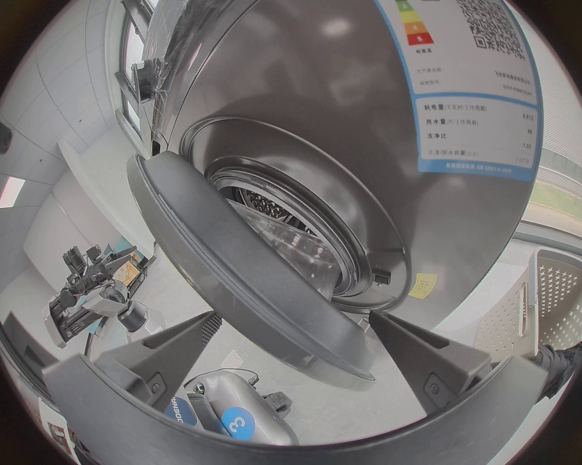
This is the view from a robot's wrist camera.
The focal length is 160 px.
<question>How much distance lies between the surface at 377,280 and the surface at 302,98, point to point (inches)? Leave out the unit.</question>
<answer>7.1</answer>
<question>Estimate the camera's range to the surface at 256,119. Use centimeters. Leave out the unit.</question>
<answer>8.8</answer>
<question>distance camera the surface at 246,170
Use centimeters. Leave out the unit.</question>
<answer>14.7</answer>
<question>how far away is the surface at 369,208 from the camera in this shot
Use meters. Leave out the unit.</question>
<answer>0.097</answer>
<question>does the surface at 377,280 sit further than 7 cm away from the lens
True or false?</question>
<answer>true</answer>
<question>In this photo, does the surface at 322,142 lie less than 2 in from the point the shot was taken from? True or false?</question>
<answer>false</answer>
